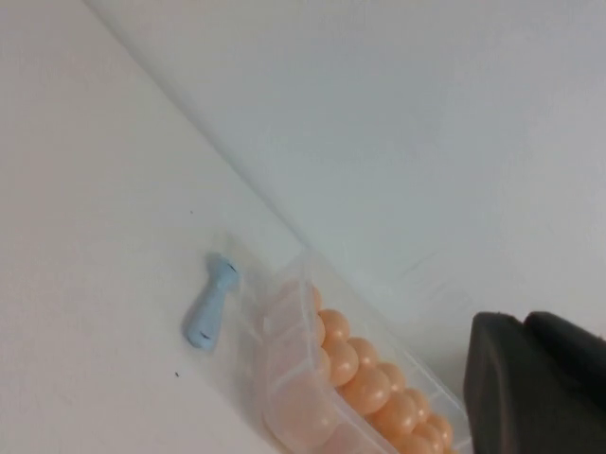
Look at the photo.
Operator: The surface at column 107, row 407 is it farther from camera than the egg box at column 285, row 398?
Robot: no
